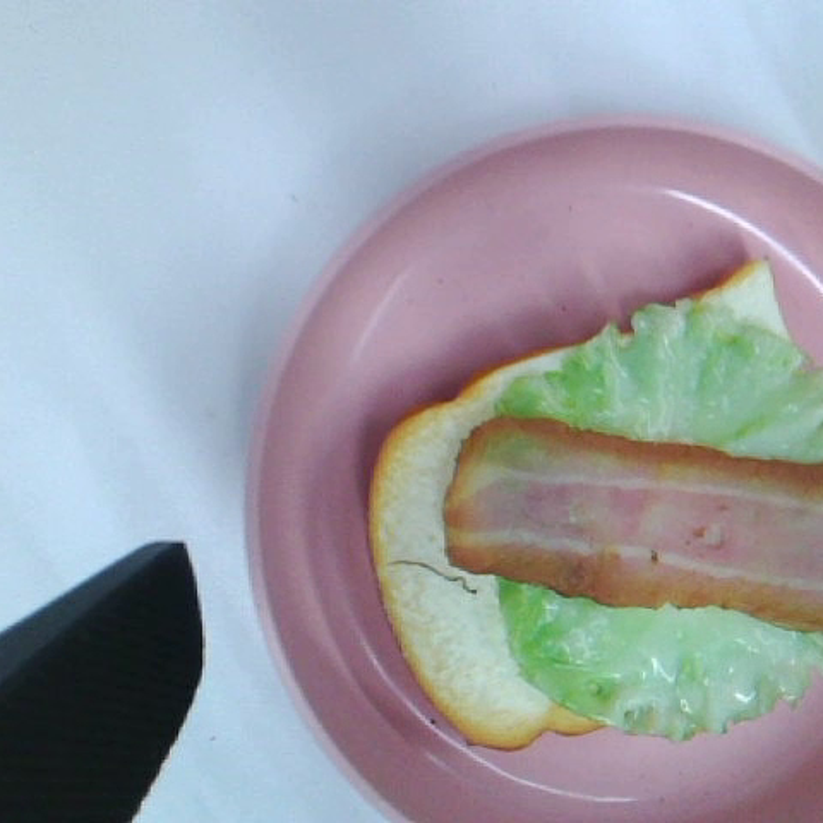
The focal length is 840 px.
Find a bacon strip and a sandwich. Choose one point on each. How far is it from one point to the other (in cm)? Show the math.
Bacon strip: at (616, 522), depth ≈ 22.6 cm
Sandwich: at (544, 618), depth ≈ 22.8 cm
Gap in the image plane ≈ 3.2 cm
Depth gap = 22.8 - 22.6 = 0.2 cm
Distance = sqrt(gap in the image plane^2 + depth gap^2) = sqrt(3.2^2 + 0.2^2) = 3.2 cm
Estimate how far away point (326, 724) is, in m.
0.218
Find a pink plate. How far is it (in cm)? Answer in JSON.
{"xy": [570, 223], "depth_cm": 24.6}
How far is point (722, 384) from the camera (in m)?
0.236
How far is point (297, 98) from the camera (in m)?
0.239
